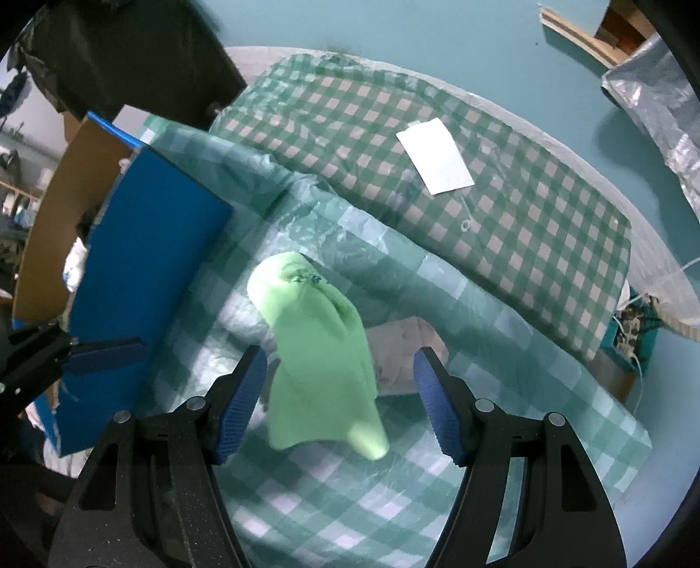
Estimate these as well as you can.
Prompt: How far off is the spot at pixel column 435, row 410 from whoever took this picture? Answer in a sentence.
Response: The z-distance from the camera to the spot at pixel column 435, row 410 is 8.8 centimetres.

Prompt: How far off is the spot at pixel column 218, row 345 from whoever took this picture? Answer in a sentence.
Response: The z-distance from the camera to the spot at pixel column 218, row 345 is 20.4 centimetres.

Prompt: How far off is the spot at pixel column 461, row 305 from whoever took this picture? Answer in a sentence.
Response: The z-distance from the camera to the spot at pixel column 461, row 305 is 17.6 centimetres.

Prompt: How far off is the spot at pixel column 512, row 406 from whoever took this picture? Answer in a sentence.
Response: The z-distance from the camera to the spot at pixel column 512, row 406 is 15.8 centimetres.

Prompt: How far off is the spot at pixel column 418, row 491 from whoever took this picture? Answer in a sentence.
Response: The z-distance from the camera to the spot at pixel column 418, row 491 is 16.1 centimetres.

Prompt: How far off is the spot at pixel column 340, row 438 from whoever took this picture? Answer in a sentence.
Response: The z-distance from the camera to the spot at pixel column 340, row 438 is 13.7 centimetres.

